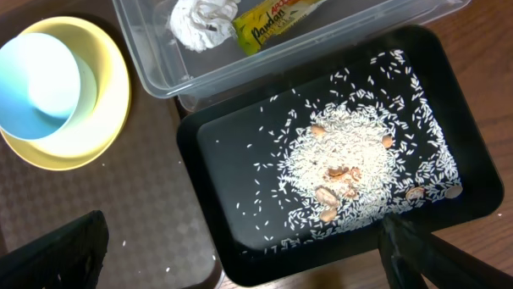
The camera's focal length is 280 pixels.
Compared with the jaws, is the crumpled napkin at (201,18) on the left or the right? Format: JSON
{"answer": "left"}

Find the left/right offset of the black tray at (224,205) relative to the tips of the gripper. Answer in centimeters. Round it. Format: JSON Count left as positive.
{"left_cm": 2}

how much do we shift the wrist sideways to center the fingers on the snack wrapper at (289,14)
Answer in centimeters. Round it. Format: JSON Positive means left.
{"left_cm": -5}

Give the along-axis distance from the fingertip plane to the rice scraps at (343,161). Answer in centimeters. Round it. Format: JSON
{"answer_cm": 19}

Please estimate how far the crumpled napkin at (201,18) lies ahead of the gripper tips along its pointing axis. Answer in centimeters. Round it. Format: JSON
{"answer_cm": 24}

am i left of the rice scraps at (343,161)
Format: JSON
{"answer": true}

